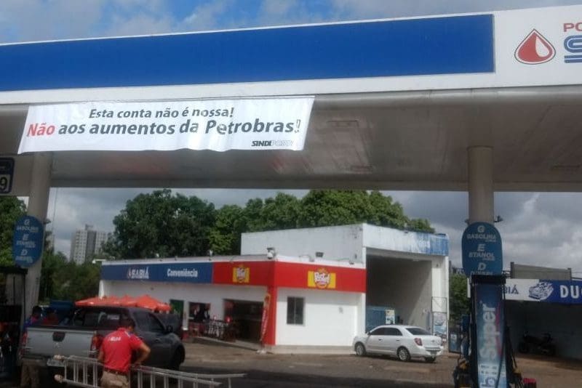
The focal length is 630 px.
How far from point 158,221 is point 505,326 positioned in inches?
1772

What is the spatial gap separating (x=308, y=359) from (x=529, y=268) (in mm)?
21804

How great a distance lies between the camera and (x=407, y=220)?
4928 cm

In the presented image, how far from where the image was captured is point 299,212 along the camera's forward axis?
47969mm

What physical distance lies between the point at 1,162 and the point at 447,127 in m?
10.3

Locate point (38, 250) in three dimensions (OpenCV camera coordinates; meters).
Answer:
(-5.17, 1.15, 12.80)

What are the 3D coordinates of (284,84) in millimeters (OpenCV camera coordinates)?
(-100, -1774, 10141)

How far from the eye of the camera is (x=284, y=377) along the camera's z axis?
16.3m

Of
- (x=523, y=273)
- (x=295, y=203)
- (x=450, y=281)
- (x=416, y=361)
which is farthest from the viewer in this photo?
(x=450, y=281)

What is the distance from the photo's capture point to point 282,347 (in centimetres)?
2711

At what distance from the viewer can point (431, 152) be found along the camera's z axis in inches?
500

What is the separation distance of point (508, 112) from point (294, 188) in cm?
716

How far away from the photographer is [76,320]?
1255cm

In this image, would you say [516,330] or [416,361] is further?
[516,330]

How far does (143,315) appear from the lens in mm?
13719

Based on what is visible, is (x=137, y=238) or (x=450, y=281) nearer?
(x=137, y=238)

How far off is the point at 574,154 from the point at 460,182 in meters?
3.42

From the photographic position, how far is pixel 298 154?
42.7 feet

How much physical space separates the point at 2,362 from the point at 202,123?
251 inches

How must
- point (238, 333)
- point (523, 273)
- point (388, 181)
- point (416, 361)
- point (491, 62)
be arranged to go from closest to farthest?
point (491, 62) → point (388, 181) → point (416, 361) → point (238, 333) → point (523, 273)

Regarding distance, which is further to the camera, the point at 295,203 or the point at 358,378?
the point at 295,203

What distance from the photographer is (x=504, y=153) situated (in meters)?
12.4

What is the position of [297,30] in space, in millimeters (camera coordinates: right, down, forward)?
(101, -2671, 10188)
